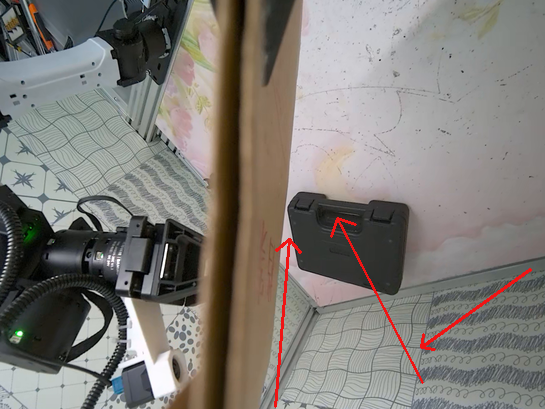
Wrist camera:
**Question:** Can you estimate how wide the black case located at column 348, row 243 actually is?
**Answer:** 9.0 in

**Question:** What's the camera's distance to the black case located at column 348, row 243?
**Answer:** 22.6 in

